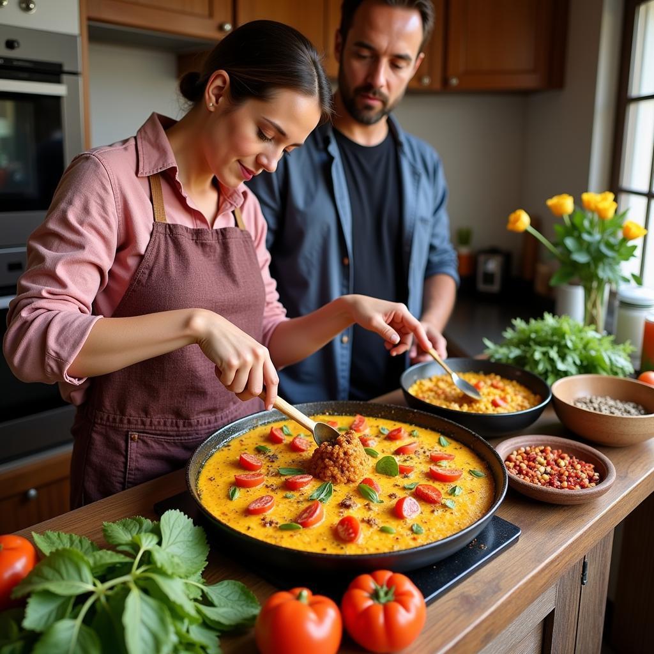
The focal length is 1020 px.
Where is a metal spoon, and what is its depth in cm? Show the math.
Position in the image: (305, 421)
Opposite edges: (262, 393), (334, 439)
Span in the image = √((334 − 262)² + (439 − 393)²) = 85 px
True span ≈ 12.2 cm
Distance from the camera = focal length × true span ÷ span in the image = 1020 × 12.2 ÷ 85 = 146.4 cm
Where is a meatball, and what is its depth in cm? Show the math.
Position in the image: (340, 460)
Opposite edges: (309, 470), (365, 451)
Span in the image = √((365 − 309)² + (470 − 451)²) = 59 px
True span ≈ 7.8 cm
Distance from the camera = focal length × true span ÷ span in the image = 1020 × 7.8 ÷ 59 = 134.8 cm
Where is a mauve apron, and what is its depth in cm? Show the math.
Position in the image: (175, 381)
Opposite edges: (105, 496), (235, 211)
Span in the image = √((235 − 105)² + (496 − 211)²) = 313 px
True span ≈ 45.2 cm
Distance from the camera = focal length × true span ÷ span in the image = 1020 × 45.2 ÷ 313 = 147.3 cm
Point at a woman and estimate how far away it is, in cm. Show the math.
Position in the image: (177, 269)
Opposite edges: (79, 505), (281, 27)
Span in the image = √((281 − 79)² + (505 − 27)²) = 519 px
True span ≈ 72.6 cm
Distance from the camera = focal length × true span ÷ span in the image = 1020 × 72.6 ÷ 519 = 142.7 cm
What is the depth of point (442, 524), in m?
1.261
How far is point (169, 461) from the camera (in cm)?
148.1
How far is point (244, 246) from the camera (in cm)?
155.2
